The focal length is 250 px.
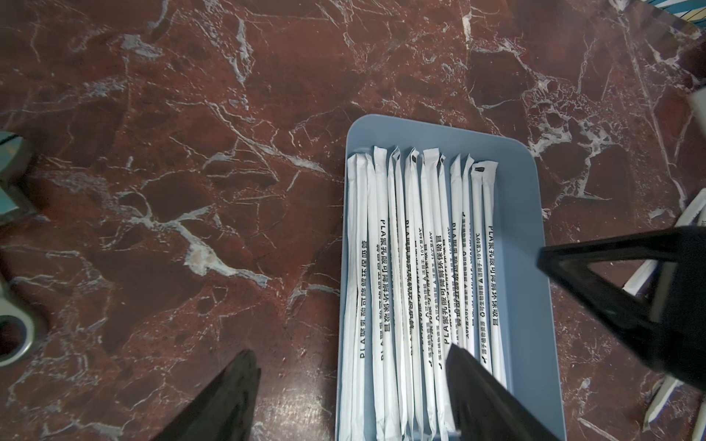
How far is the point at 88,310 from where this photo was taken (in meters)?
0.17

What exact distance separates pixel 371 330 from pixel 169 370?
15.1cm

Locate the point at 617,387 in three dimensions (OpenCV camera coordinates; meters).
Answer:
(0.278, 0.165, 0.259)

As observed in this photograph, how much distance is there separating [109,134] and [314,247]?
0.601 feet

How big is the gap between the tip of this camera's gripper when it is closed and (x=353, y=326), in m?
0.11

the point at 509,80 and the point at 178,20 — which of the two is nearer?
the point at 178,20

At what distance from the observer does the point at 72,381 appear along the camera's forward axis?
16.5 centimetres

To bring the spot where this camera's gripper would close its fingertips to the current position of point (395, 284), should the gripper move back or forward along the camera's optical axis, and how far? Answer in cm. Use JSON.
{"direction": "forward", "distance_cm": 12.1}

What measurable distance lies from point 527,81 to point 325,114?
261mm

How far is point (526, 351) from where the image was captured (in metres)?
0.23

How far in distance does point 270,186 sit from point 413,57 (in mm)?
208

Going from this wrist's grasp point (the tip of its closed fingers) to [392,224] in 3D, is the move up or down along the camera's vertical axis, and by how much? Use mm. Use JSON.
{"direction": "up", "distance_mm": 46}

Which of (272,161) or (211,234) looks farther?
(272,161)

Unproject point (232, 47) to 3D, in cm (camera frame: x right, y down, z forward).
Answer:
(-11.2, -15.0, 23.1)

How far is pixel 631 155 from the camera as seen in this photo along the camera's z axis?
0.33 m

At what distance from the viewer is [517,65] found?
0.31m

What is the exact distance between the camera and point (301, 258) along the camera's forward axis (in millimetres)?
211

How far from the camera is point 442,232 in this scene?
0.24 meters

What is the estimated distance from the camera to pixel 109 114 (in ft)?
0.65

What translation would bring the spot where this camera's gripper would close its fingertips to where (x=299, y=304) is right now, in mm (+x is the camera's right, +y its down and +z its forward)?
(-44, 15, 109)

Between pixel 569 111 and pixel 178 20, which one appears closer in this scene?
pixel 178 20

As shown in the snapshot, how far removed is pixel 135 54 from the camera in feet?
0.69

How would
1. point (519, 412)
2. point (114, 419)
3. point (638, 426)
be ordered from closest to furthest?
point (519, 412) → point (114, 419) → point (638, 426)

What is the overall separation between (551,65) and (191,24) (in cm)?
42.0

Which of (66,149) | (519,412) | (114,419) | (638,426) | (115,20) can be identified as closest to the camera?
(519,412)

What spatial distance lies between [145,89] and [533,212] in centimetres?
35.8

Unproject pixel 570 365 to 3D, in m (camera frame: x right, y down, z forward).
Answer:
(0.222, 0.140, 0.251)
